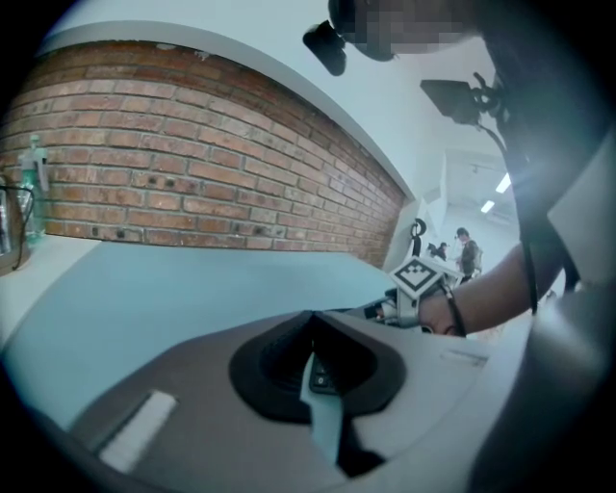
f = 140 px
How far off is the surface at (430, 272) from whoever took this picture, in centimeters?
18.5 centimeters

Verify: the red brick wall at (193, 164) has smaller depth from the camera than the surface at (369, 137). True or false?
true

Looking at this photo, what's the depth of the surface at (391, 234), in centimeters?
145.0 centimeters

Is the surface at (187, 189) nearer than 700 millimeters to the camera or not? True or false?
true

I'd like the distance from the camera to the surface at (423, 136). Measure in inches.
42.1 inches

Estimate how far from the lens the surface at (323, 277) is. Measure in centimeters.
54.9 centimeters

